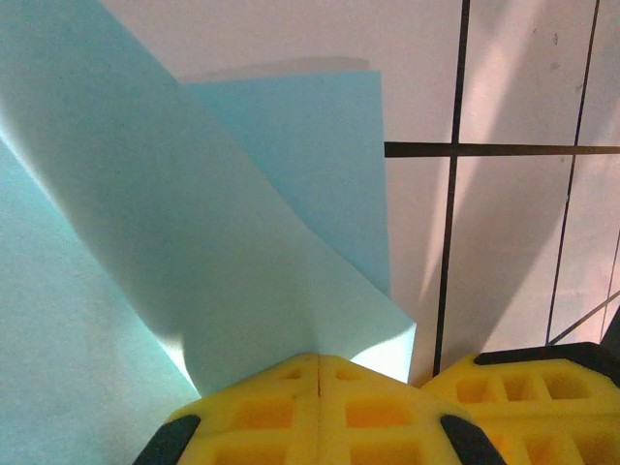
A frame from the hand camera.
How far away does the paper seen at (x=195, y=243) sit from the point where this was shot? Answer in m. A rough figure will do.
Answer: about 0.07 metres
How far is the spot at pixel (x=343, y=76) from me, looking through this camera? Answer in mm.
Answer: about 85 millimetres
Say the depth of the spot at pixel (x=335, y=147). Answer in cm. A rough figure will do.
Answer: about 9 centimetres
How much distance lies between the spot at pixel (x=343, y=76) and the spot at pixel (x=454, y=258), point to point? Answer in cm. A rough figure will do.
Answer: about 7 centimetres
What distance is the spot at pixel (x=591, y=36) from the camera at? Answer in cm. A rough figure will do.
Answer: about 16 centimetres
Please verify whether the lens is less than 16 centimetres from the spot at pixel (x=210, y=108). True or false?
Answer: true
